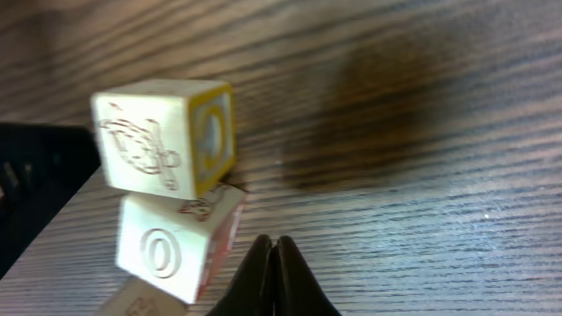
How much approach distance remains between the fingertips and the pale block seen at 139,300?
2.4 cm
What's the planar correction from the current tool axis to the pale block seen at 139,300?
5.8 cm to the left; 5.2 cm down
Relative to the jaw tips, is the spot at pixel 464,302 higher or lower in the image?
lower
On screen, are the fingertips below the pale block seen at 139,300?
no
